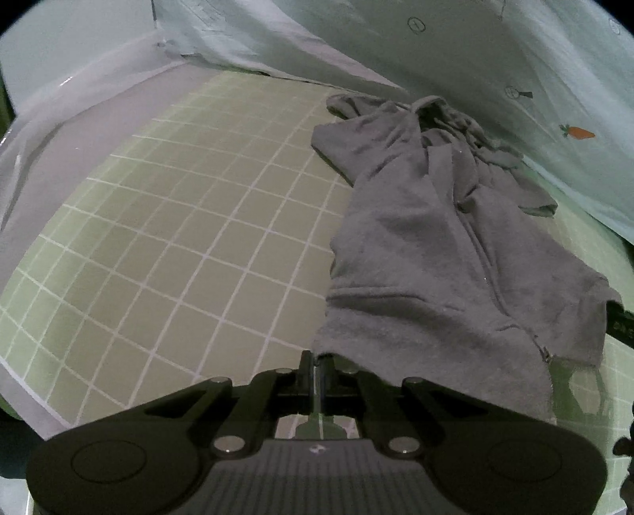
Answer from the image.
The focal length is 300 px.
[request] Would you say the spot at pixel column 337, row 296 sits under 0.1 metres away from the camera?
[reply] no
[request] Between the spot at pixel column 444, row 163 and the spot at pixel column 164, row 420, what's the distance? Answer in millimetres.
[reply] Around 346 millimetres.
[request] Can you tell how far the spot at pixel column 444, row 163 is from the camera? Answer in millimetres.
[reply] Around 295 millimetres.
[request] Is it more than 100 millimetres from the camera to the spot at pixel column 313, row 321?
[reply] yes
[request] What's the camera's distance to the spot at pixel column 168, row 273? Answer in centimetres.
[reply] Depth: 21.3 centimetres.
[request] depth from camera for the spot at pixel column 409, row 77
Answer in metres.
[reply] About 0.409 metres.
